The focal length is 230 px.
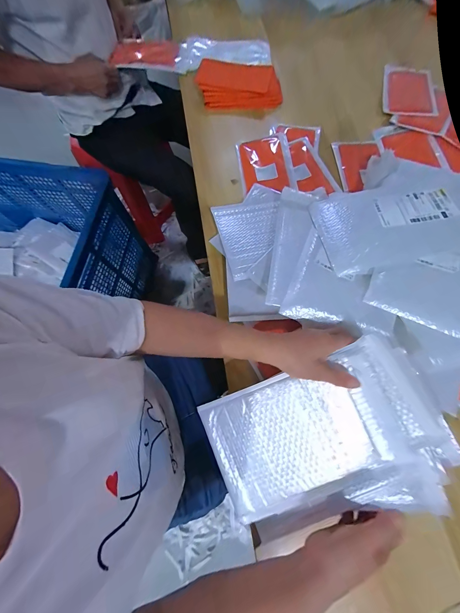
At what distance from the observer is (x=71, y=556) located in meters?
0.172

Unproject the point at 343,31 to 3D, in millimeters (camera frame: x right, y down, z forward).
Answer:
(371, -904, 743)

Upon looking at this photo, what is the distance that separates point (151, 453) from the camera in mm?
292

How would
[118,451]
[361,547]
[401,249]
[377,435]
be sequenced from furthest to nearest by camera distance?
[401,249]
[377,435]
[361,547]
[118,451]

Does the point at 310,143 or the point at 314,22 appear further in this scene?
the point at 314,22

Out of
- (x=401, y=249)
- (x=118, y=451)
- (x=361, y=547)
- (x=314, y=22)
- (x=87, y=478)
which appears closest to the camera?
(x=87, y=478)

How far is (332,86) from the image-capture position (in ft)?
2.872

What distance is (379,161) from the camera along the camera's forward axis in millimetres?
500

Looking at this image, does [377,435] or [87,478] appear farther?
[377,435]

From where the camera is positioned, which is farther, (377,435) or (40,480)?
(377,435)

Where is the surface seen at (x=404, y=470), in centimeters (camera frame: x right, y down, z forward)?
(24.2, 22.7, 31.3)

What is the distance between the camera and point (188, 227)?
3.873ft

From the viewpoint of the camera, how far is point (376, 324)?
0.376m

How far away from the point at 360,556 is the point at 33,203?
1281 mm

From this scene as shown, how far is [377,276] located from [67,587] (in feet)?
1.640

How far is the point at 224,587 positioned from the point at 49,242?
1.135 m

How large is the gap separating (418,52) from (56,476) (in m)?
1.540

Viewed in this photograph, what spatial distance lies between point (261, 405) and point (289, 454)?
80mm

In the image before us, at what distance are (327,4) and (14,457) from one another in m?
1.249

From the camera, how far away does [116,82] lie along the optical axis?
67.9 centimetres

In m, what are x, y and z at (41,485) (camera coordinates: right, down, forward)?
(-0.143, 0.136, 0.172)

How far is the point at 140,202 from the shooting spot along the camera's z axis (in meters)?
1.082

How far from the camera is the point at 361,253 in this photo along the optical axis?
15.49 inches
